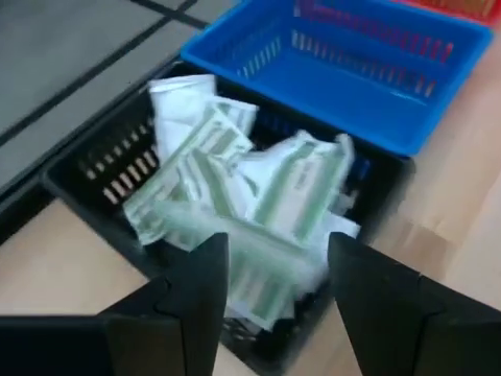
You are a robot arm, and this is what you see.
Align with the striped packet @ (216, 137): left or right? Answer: left
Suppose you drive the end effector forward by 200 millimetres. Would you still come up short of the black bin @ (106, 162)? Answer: no
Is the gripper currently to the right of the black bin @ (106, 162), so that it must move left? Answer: yes
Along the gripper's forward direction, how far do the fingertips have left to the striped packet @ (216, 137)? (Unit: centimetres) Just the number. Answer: 9.1
